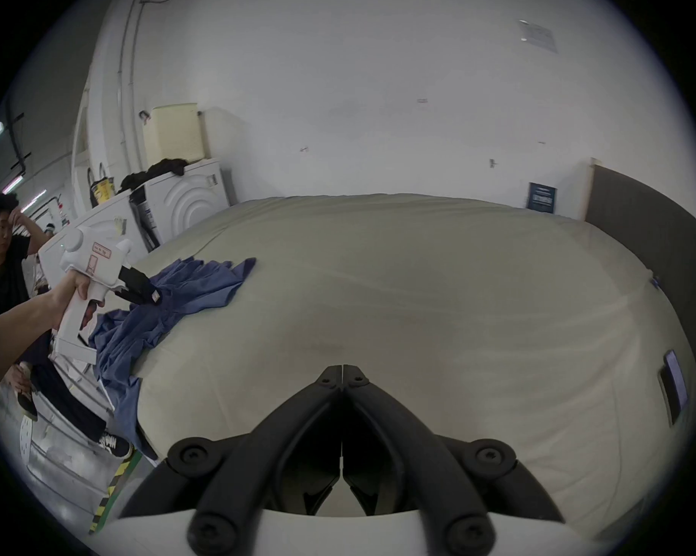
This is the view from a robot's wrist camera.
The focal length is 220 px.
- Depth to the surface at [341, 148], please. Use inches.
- 39.3 inches
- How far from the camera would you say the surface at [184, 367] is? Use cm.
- 25.8 centimetres
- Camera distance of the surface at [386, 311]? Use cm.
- 32.3 centimetres
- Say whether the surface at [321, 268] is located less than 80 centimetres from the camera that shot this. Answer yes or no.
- Yes
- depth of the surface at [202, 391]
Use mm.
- 226 millimetres
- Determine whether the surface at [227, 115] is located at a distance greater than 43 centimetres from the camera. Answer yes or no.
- Yes
